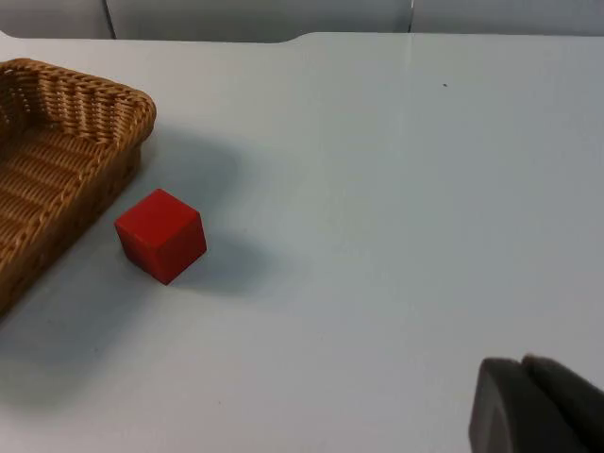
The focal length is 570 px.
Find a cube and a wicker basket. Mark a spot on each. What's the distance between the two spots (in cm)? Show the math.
Cube: at (160, 231), depth ≈ 45.6 cm
Wicker basket: at (74, 127), depth ≈ 60.3 cm
Offset across the image ≈ 16.7 cm
Depth offset = 60.3 - 45.6 = 14.7 cm
Distance = sqrt(offset across the image^2 + depth offset^2) = sqrt(16.7^2 + 14.7^2) = 22.2 cm
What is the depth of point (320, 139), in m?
0.609
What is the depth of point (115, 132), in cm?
58.2
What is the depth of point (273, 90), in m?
0.669
